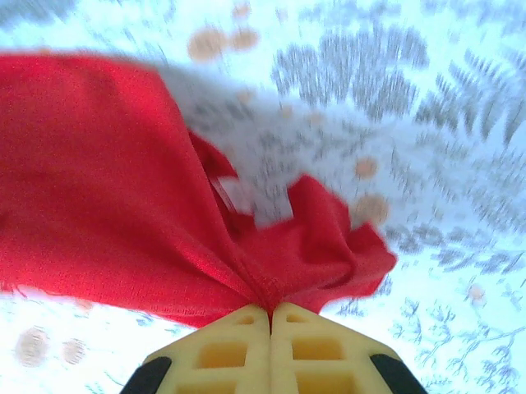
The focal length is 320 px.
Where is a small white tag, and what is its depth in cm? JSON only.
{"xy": [236, 193], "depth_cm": 30.0}
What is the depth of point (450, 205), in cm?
27.5
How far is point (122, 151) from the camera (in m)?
0.25
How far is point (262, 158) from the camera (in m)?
0.30
